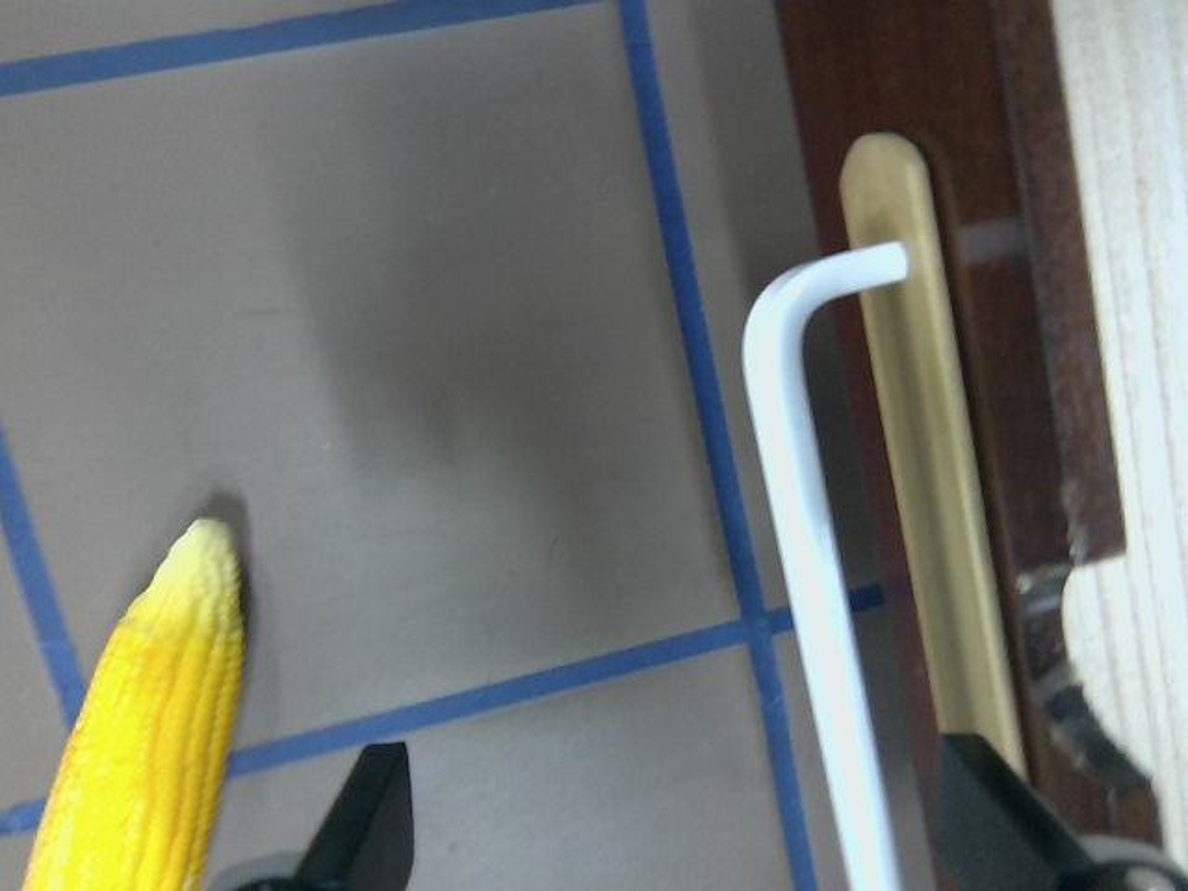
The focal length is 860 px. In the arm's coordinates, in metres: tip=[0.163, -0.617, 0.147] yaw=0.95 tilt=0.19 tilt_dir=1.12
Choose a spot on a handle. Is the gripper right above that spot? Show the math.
Handle: pixel (773, 342)
Where the gripper would land: (555, 571)
Offset right in the picture ≈ 0.026 m
Offset up in the picture ≈ 0.077 m
Picture right, in the arm's axes = (cos(yaw), sin(yaw)) = (cos(0.95), sin(0.95)) = (0.582, 0.813)
Picture up, in the arm's axes = (-sin(yaw), cos(yaw)) = (-0.813, 0.582)
Move = offset right × picture right + offset up × picture up = 0.026 × (0.582, 0.813) + 0.077 × (-0.813, 0.582) = (-0.047, 0.066) m
Target = tip + move = (0.163, -0.617) + (-0.047, 0.066) = (0.116, -0.551) m
Distance to move = √((-0.047)² + 0.066²) = 0.081 m
Lined up (within 0.02 m)? 0.081 ≥ 0.02, so no
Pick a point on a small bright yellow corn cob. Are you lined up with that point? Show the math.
Small bright yellow corn cob: pixel (134, 799)
Where the gripper would land: (555, 571)
Offset right in the picture ≈ -0.137 m
Offset up in the picture ≈ -0.055 m
Picture right, in the arm's axes = (cos(yaw), sin(yaw)) = (cos(0.95), sin(0.95)) = (0.582, 0.813)
Picture up, in the arm's axes = (-sin(yaw), cos(yaw)) = (-0.813, 0.582)
Move = offset right × picture right + offset up × picture up = -0.137 × (0.582, 0.813) + (-0.055) × (-0.813, 0.582) = (-0.035, -0.143) m
Target = tip + move = (0.163, -0.617) + (-0.035, -0.143) = (0.128, -0.760) m
Distance to move = √((-0.035)² + (-0.143)²) = 0.147 m
Lined up (within 0.02 m)? 0.147 ≥ 0.02, so no
